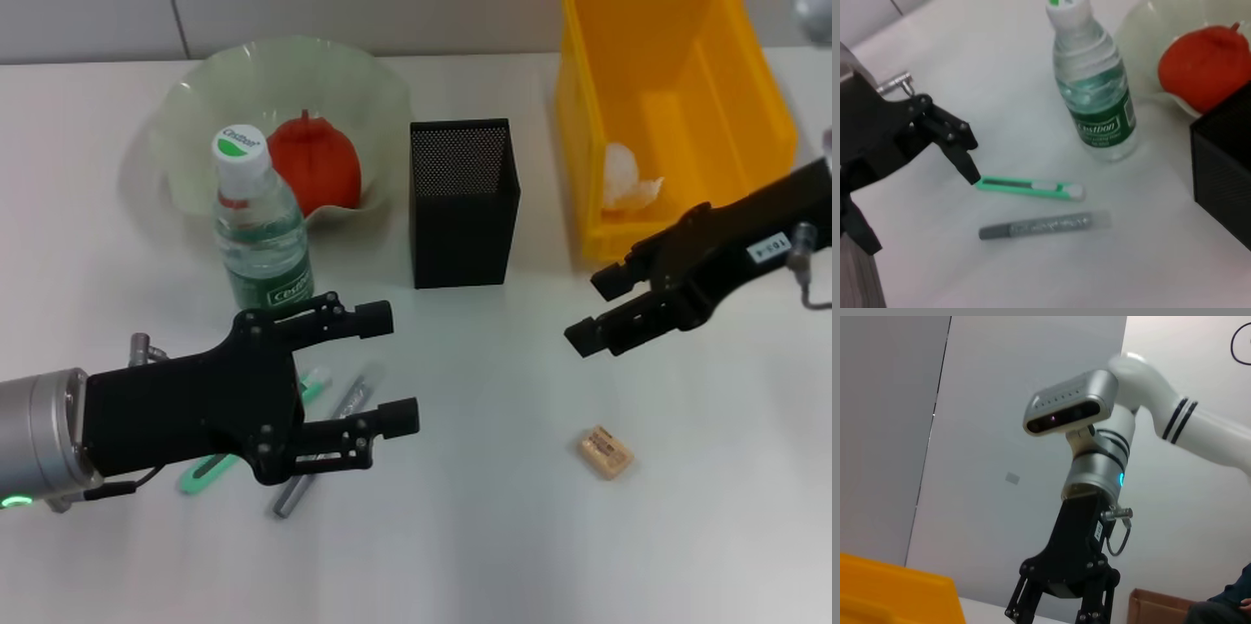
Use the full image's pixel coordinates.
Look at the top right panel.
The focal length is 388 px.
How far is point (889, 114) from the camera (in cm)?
26.3
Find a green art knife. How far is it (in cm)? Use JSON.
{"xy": [1029, 188], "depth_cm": 40.1}
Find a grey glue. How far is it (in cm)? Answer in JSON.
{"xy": [1038, 225], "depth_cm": 36.8}
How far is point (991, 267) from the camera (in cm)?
36.9
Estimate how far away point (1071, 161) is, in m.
0.41
